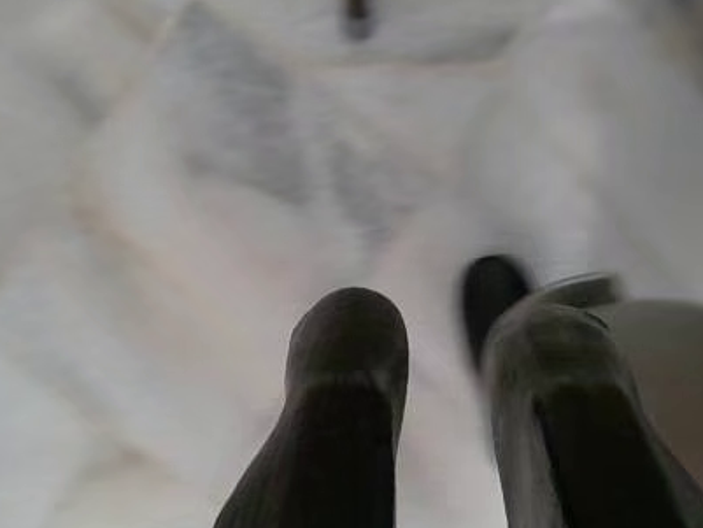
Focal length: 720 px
Checking the point at (369, 314) against the point at (63, 288), the farther from the camera turns out to be the point at (63, 288).
Along the camera's viewing axis, the pale marble floor at pixel (39, 246) is 25.5 inches out.
The estimated depth of the point at (493, 141) from the camera is 23.5 inches.
